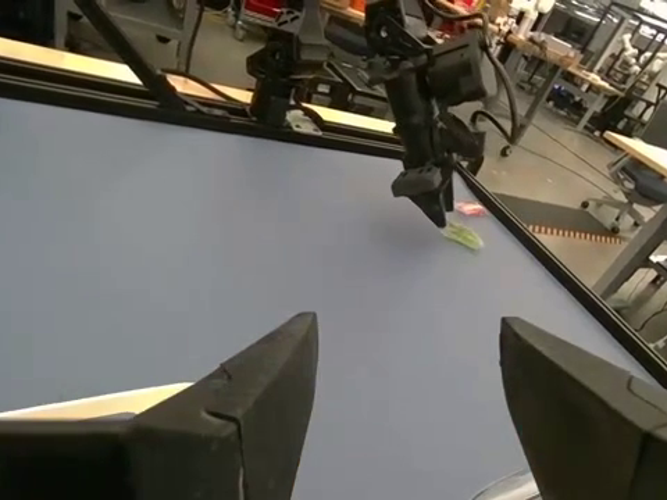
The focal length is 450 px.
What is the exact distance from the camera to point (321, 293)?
0.452 m

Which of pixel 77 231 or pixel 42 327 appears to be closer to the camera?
pixel 42 327

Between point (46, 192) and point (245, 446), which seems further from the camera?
point (46, 192)

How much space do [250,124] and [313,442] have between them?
0.487 meters

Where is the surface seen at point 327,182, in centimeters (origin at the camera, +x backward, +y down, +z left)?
(-64.4, -9.5, 0.7)

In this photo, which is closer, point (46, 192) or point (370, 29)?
point (46, 192)

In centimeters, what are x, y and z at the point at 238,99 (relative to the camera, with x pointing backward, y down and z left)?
(-73.5, -24.1, 15.0)

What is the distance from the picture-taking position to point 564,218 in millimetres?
3448

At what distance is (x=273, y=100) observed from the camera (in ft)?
2.198

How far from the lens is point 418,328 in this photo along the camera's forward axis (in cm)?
45.7

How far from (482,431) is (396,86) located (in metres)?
0.391

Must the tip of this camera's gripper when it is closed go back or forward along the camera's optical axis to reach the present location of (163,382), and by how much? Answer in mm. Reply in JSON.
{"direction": "forward", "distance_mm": 215}

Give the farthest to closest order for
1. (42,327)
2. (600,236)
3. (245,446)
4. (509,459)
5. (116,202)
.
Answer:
(600,236), (116,202), (509,459), (42,327), (245,446)

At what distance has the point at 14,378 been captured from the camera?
0.294m

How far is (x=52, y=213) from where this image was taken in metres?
0.419

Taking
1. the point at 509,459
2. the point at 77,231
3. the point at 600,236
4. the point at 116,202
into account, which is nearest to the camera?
the point at 509,459

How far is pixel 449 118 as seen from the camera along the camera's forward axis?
0.564 meters

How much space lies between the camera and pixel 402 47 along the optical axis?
523mm

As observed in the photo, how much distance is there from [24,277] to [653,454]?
0.406m

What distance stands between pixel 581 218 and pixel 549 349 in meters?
4.046

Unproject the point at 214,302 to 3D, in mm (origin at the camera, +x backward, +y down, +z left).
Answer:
(-399, 45, 101)

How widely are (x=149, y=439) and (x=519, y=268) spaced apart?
66.1 cm

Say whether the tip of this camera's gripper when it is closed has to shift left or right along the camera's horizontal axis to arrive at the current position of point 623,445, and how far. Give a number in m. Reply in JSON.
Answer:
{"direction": "right", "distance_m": 0.021}

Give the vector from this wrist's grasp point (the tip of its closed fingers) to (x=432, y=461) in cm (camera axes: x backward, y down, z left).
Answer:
(-23.0, 14.3, -5.6)

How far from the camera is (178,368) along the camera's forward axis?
0.335m

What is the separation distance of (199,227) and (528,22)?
12.822 feet

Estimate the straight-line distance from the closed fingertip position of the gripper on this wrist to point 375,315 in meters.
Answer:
0.347
